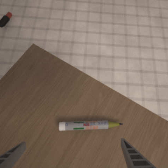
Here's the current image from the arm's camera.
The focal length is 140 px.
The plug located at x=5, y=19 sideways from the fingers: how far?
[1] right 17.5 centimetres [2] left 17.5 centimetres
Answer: 2
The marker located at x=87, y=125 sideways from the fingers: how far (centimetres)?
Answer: right 1.1 centimetres
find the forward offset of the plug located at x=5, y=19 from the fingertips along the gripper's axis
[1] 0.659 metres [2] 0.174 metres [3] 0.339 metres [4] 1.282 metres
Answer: 2
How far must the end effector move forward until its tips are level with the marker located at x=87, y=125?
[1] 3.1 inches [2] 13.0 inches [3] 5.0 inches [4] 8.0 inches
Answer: 1
